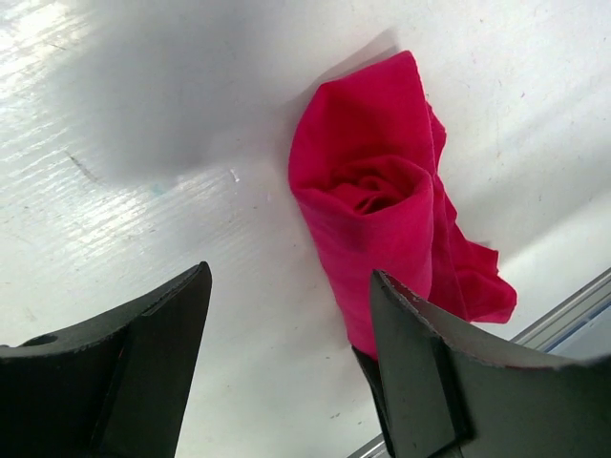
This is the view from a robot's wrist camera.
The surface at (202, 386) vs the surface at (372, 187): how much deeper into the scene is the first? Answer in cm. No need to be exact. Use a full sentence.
Subtracting the depth of the surface at (372, 187) from that of the surface at (202, 386) gives 6 centimeters.
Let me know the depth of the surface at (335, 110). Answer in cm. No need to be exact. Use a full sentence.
The distance from the camera to the surface at (335, 110) is 19 centimeters.
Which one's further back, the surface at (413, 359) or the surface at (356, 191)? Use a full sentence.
As for the surface at (413, 359) and the surface at (356, 191), the farther away is the surface at (356, 191).
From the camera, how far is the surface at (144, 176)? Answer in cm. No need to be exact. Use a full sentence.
From where the picture was taken, the surface at (144, 176) is about 18 centimeters away.
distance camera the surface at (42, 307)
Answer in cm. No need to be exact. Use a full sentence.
The camera is separated from the surface at (42, 307) by 19 centimeters.
